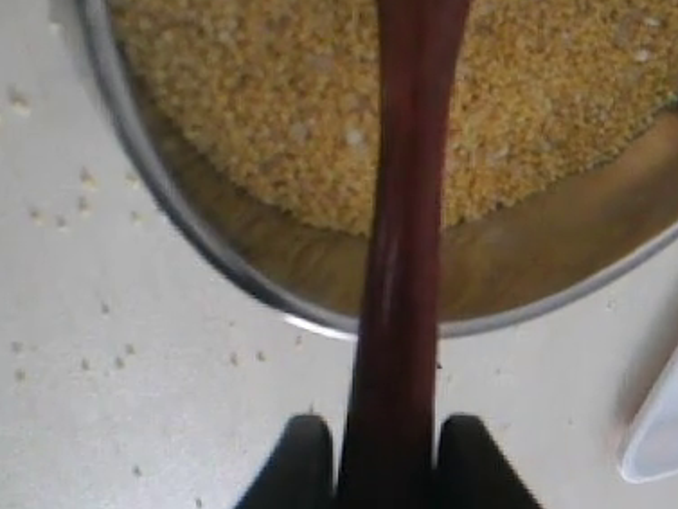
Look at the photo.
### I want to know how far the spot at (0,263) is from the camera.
~16.7 centimeters

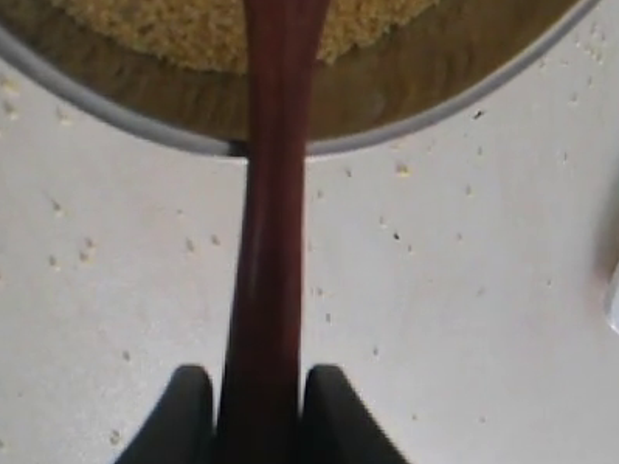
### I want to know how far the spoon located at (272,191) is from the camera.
~10.3 centimeters

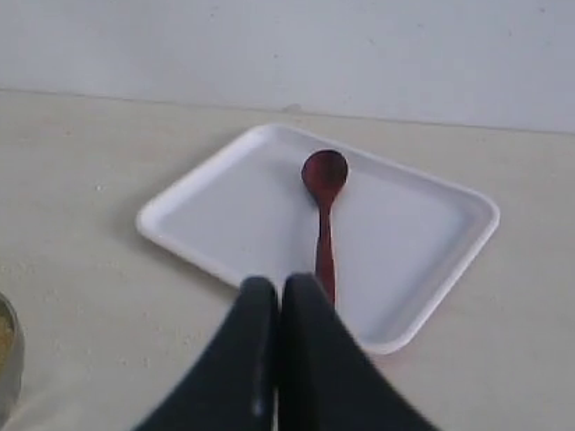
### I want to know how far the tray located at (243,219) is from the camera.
~58.5 centimeters

